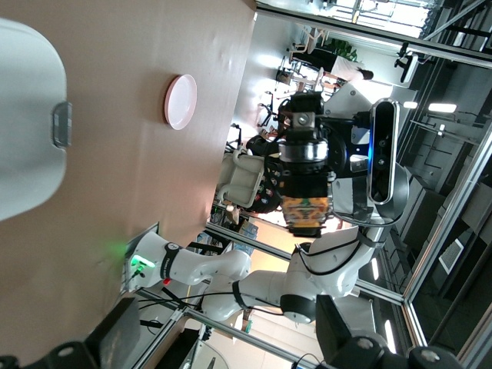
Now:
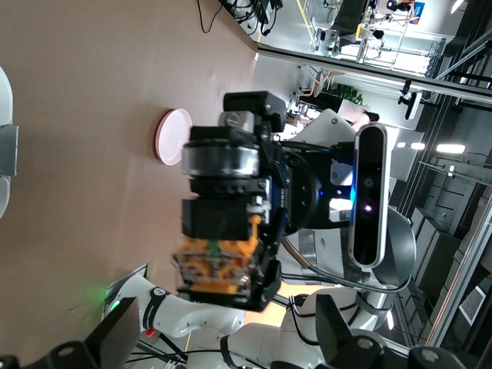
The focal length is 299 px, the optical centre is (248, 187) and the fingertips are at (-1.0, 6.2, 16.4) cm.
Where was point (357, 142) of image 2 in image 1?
[373, 113]
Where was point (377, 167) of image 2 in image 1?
[389, 132]
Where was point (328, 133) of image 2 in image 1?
[349, 104]
